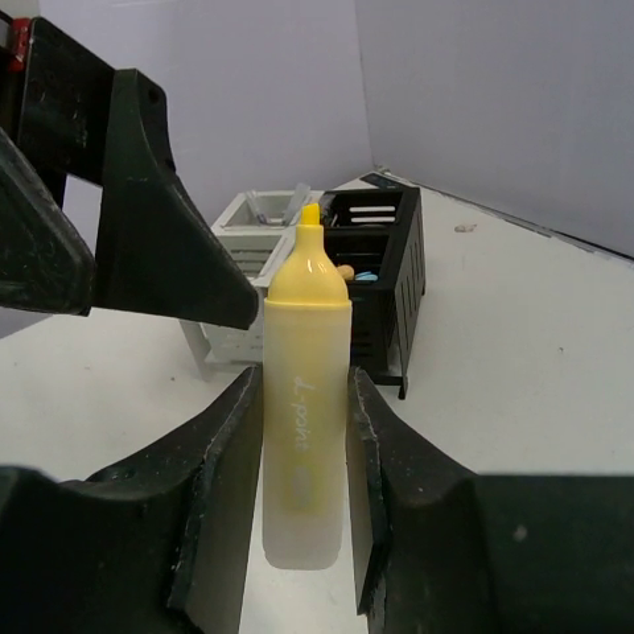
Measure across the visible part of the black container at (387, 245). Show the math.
True size: about 21.2 cm
Opposite edges: (371, 190), (383, 384)
Size in the image = sqrt((383 - 371)^2 + (384 - 190)^2) = 194 px
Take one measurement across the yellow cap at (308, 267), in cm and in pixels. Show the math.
True size: about 2.6 cm
Opposite edges: (308, 205), (308, 307)
Size in the image = 307 - 205 = 102 px
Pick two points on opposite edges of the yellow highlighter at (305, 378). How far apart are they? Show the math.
True size: about 10.2 cm
Opposite edges: (298, 569), (312, 204)
Size in the image = sqrt((312 - 298)^2 + (569 - 204)^2) = 365 px
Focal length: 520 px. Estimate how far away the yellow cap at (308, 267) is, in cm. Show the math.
Distance = focal length * true size / size in the image = 520 * 2.6 / 102 = 13.3 cm
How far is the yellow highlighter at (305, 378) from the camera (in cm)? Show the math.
Distance = focal length * true size / size in the image = 520 * 10.2 / 365 = 14.5 cm
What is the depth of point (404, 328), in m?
0.490
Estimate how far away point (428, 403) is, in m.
0.488
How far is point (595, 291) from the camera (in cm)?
57.9
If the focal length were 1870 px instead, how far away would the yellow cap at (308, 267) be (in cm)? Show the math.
Distance = focal length * true size / size in the image = 1870 * 2.6 / 102 = 47.7 cm
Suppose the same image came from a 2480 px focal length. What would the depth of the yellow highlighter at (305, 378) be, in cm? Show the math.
Distance = focal length * true size / size in the image = 2480 * 10.2 / 365 = 69.3 cm
